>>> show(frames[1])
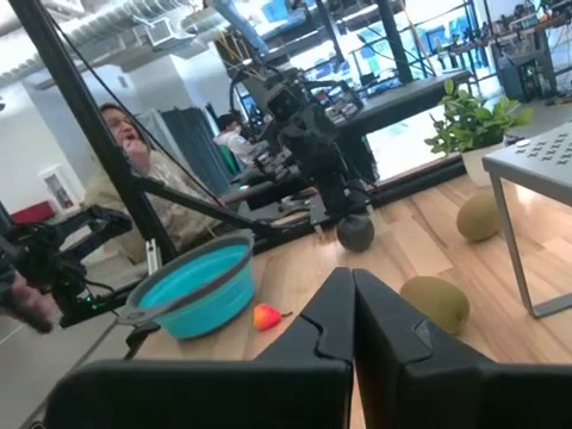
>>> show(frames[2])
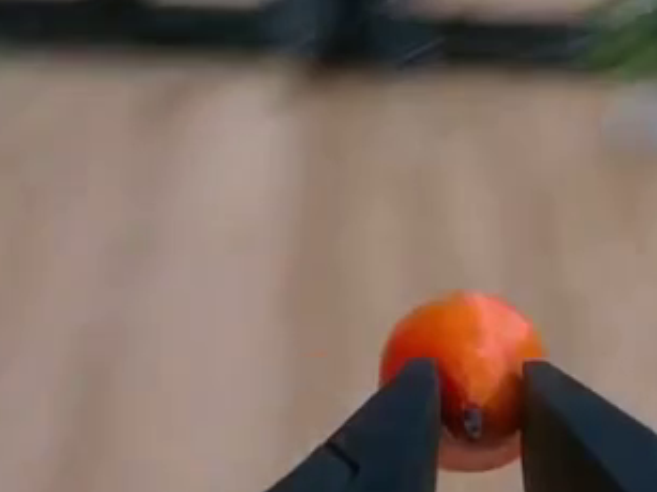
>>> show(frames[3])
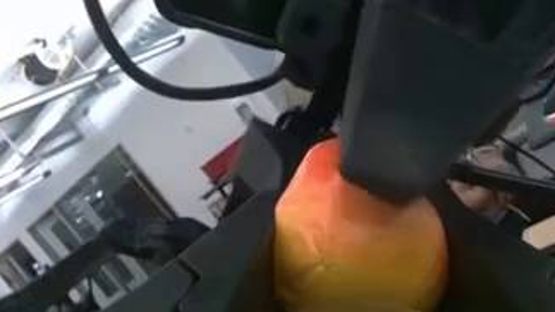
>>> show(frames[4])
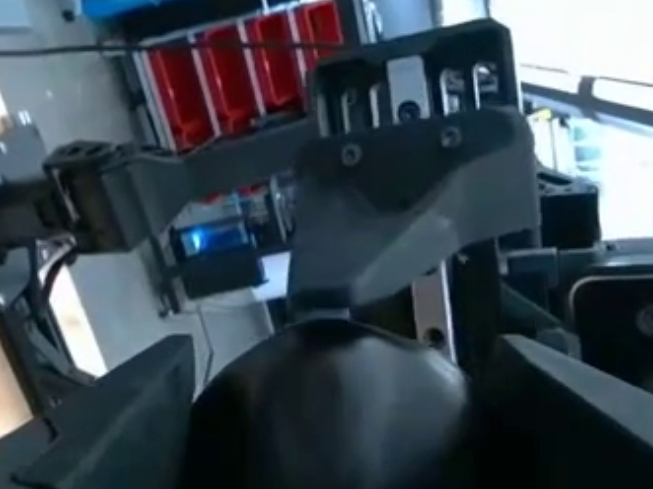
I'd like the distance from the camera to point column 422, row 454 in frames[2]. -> about 3.0 inches
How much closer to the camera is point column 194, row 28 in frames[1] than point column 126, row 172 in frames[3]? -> 67.3 inches
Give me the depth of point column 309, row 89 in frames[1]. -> about 25.3 inches
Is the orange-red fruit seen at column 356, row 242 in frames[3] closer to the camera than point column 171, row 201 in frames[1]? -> yep
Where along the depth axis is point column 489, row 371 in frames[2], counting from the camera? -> about 4.2 inches
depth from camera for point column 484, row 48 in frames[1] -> about 159.3 inches
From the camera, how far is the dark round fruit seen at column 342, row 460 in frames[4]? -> about 3.4 inches
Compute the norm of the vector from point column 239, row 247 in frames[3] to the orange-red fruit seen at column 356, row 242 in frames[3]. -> about 0.7 inches
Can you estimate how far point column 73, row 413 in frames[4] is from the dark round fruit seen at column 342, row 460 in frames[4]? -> about 1.4 inches
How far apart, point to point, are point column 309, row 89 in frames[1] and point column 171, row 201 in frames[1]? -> about 15.3 inches
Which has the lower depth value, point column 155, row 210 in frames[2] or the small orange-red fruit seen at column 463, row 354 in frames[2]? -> the small orange-red fruit seen at column 463, row 354 in frames[2]
